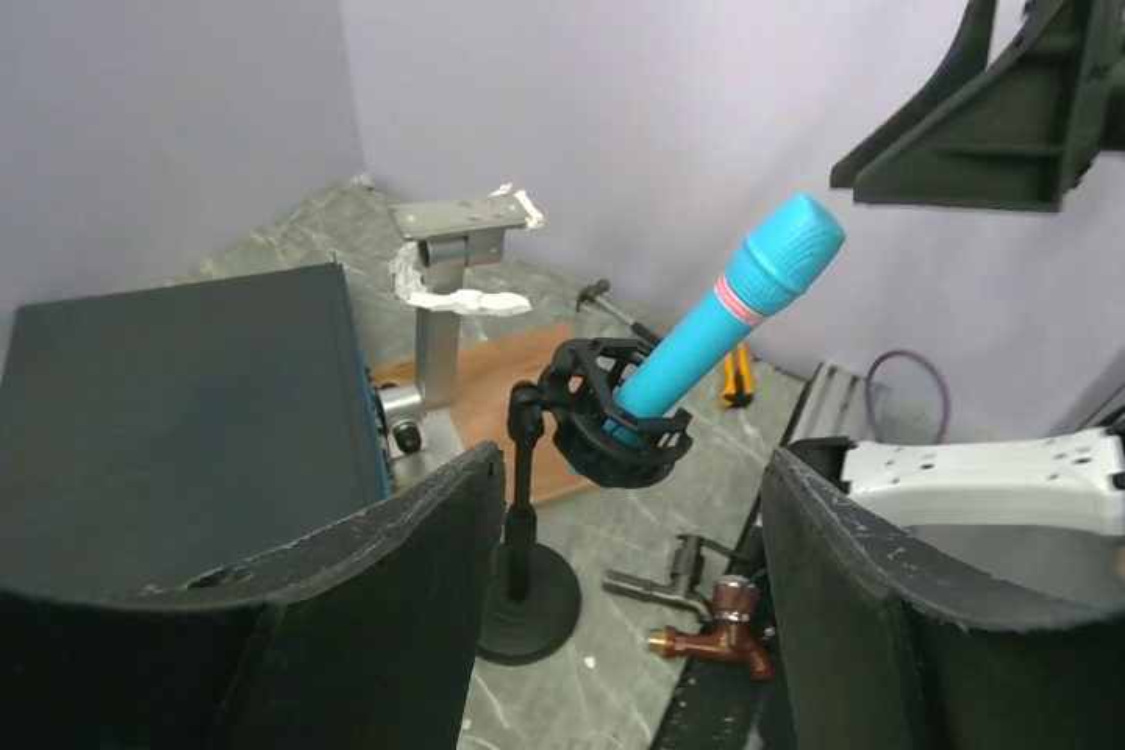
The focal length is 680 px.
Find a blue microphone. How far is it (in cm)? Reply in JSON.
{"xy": [788, 249], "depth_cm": 35.0}
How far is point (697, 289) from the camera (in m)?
0.871
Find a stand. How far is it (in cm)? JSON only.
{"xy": [622, 449], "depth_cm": 38.7}
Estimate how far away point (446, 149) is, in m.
0.892
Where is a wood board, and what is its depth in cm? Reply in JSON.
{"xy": [503, 360], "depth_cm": 75.8}
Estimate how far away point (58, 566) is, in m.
0.487
